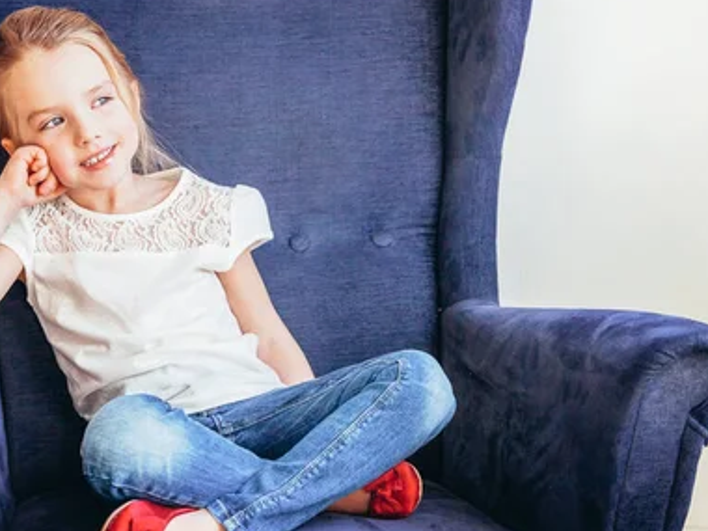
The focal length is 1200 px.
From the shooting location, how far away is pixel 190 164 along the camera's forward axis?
1.72m

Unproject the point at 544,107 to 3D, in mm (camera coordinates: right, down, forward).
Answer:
(316, -263, 2009)

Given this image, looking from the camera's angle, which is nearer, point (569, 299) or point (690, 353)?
point (690, 353)

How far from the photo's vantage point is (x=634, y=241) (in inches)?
81.4

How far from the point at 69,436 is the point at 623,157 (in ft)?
3.33

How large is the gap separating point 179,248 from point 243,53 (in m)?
0.32

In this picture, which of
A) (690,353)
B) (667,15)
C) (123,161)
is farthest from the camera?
(667,15)

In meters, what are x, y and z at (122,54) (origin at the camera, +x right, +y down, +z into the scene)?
(-0.32, -0.29, 1.66)

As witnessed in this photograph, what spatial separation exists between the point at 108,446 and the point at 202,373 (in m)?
0.23

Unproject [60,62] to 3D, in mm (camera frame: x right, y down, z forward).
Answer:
(-383, -265, 1541)

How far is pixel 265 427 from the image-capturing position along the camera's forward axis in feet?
5.01

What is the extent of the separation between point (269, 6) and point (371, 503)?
0.74 m

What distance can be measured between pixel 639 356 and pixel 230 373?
1.78ft

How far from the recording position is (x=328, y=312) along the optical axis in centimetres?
174

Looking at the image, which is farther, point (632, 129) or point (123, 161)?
point (632, 129)

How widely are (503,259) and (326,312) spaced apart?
1.48 feet

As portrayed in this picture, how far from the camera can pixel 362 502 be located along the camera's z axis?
1.47 meters

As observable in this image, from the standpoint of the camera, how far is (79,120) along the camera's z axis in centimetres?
154

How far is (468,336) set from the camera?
1663 millimetres

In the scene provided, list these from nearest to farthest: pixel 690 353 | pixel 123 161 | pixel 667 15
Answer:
pixel 690 353
pixel 123 161
pixel 667 15

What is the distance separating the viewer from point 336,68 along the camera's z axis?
5.75ft

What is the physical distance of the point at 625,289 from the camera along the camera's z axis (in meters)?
2.09

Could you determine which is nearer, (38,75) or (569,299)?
(38,75)
